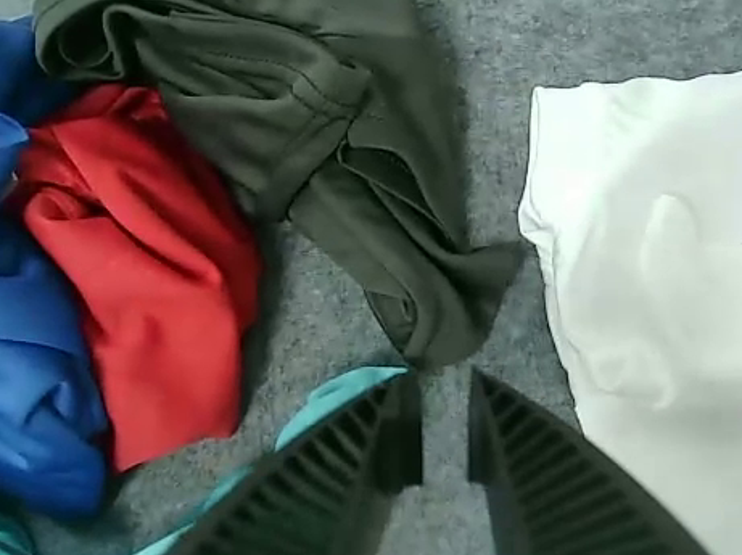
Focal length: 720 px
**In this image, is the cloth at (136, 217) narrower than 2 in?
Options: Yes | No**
No

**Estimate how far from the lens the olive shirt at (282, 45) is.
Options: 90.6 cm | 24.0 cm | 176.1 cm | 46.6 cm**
24.0 cm

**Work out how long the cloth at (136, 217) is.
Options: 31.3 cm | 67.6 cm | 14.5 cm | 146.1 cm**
14.5 cm

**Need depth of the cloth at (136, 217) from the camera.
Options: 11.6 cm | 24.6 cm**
24.6 cm

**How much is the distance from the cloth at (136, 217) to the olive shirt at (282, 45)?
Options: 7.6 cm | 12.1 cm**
7.6 cm

